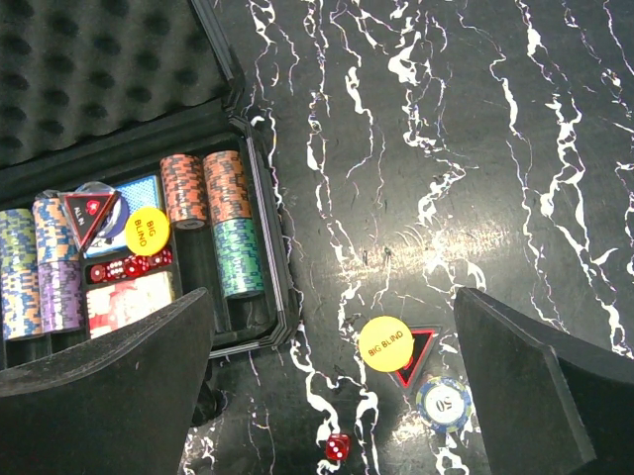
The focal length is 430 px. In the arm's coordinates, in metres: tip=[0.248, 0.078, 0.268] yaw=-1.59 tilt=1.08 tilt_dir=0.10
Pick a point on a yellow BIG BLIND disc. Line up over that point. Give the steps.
Yellow BIG BLIND disc: pixel (384, 341)
Where the gripper would land: (391, 312)
Gap right in the image: about -0.005 m
Gap up in the image: about -0.026 m
Image right, in the arm's axes = (cos(yaw), sin(yaw)) = (cos(-1.59), sin(-1.59)) = (-0.019, -1.000)
Image up, in the arm's axes = (-sin(yaw), cos(yaw)) = (1.000, -0.019)
Move = gap right * image right + gap up * image up = -0.005 * (-0.019, -1.000) + (-0.026) * (1.000, -0.019) = (-0.026, 0.005) m
Goal = tip + move = (0.248, 0.078) + (-0.026, 0.005) = (0.222, 0.083) m
Distance to move = sqrt((-0.026)^2 + 0.005^2) = 0.026 m
Already lined up (within 0.02 m)? 0.026 >= 0.02, so no
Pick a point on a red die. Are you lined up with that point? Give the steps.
Red die: pixel (338, 444)
Where the gripper would land: (391, 312)
Gap right in the image: about -0.050 m
Gap up in the image: about -0.114 m
Image right, in the arm's axes = (cos(yaw), sin(yaw)) = (cos(-1.59), sin(-1.59)) = (-0.019, -1.000)
Image up, in the arm's axes = (-sin(yaw), cos(yaw)) = (1.000, -0.019)
Move = gap right * image right + gap up * image up = -0.050 * (-0.019, -1.000) + (-0.114) * (1.000, -0.019) = (-0.113, 0.052) m
Goal = tip + move = (0.248, 0.078) + (-0.113, 0.052) = (0.135, 0.130) m
Distance to move = sqrt((-0.113)^2 + 0.052^2) = 0.124 m
Lined up (within 0.02 m)? 0.124 >= 0.02, so no
